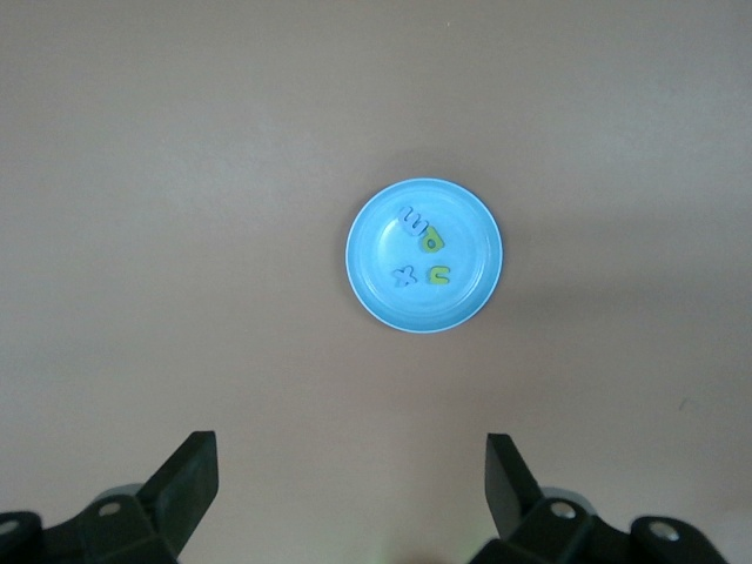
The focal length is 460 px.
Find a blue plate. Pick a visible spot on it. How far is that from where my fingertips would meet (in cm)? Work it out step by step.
Where the fingertips would meet: at (351, 459), depth ≈ 16.4 cm
Blue plate: at (424, 253), depth ≈ 60.3 cm
Forward = object depth - fingertip depth = 60.3 - 16.4 = 43.9 cm
Right of the fingertips ≈ 7.0 cm
Down from the fingertips ≈ -10.7 cm
Distance = √(forward² + right² + down²) = √(43.9² + 7.0² + (-10.7)²) = 45.7 cm
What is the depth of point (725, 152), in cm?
57.1
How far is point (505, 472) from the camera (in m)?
0.12
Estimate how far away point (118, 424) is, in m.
0.67
